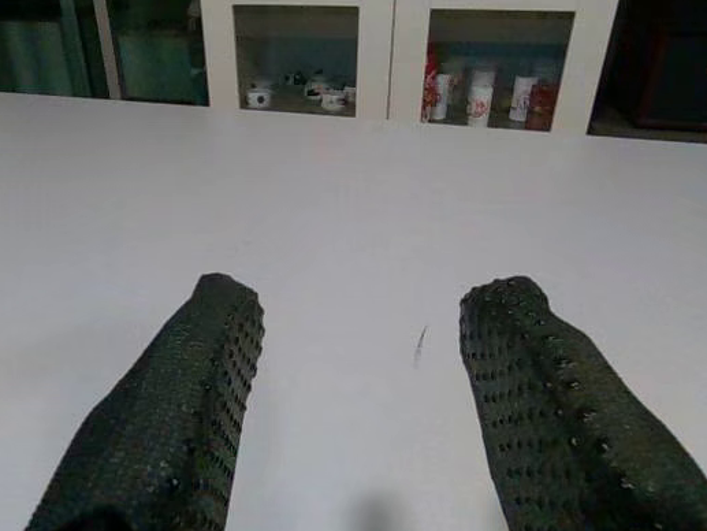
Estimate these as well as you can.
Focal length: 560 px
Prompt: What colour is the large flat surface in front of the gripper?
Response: The surface is white.

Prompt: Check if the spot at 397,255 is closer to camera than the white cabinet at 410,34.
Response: yes

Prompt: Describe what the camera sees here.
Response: Two dark, textured gripper fingers reach over a mostly bare, pale tabletop with a small dark mark on it. Behind the table is a cabinet with glass panes, and small pots and cup-like containers can be seen inside.

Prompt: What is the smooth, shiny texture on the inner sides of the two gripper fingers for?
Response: They aren't smooth; they're covered in small bumps.

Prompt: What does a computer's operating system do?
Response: It manages the computer's hardware and lets other programs run on it.

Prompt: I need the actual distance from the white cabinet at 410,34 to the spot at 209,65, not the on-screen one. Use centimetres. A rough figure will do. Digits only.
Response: 34

